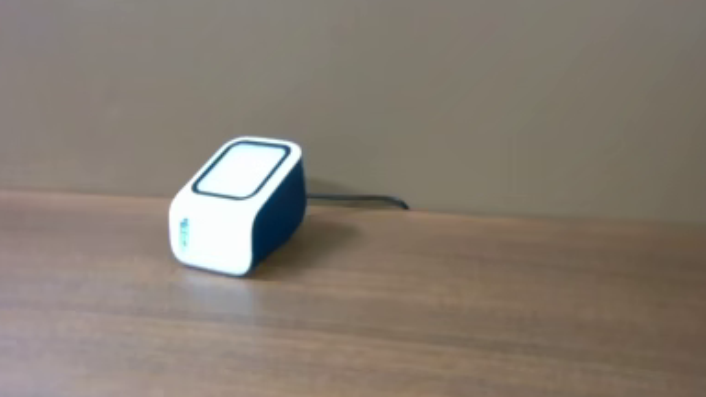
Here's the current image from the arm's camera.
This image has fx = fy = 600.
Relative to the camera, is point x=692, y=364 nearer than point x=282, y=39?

Yes.

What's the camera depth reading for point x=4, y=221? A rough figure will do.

Around 69 centimetres.

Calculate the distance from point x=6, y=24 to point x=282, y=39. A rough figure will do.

Around 31 centimetres.

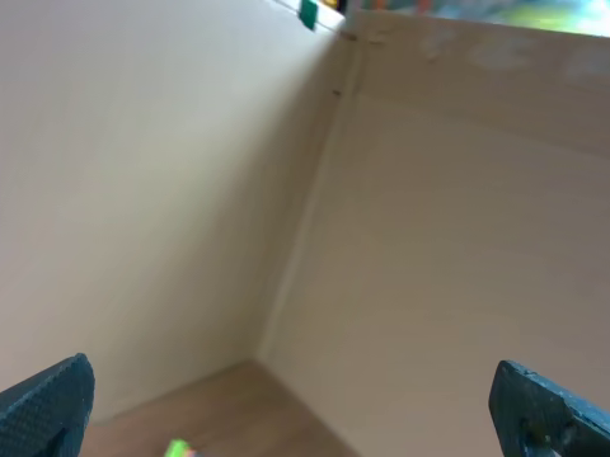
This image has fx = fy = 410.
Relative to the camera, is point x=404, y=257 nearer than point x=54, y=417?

No.

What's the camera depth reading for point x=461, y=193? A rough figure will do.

Around 63 centimetres.

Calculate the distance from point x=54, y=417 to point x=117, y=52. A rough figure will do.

Around 47 centimetres.

